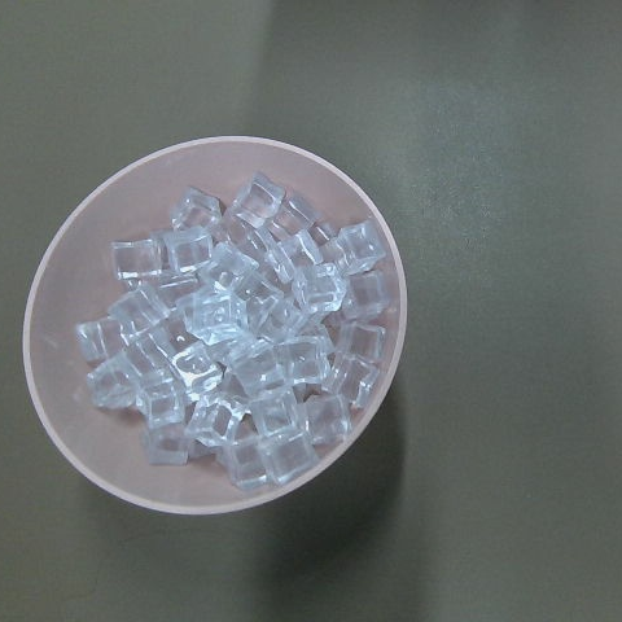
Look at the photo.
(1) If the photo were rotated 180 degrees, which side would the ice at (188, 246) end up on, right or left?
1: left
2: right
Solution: 2
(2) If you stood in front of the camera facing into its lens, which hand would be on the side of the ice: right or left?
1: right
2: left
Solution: 1
